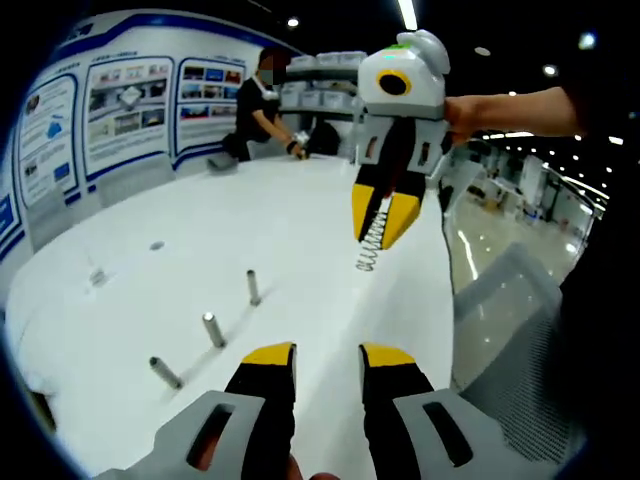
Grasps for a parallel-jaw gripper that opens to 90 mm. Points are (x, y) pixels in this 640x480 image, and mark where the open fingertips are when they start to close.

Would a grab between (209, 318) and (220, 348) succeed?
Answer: Yes

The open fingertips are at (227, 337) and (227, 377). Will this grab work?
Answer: No

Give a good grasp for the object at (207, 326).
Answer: [[203, 327], [225, 337]]

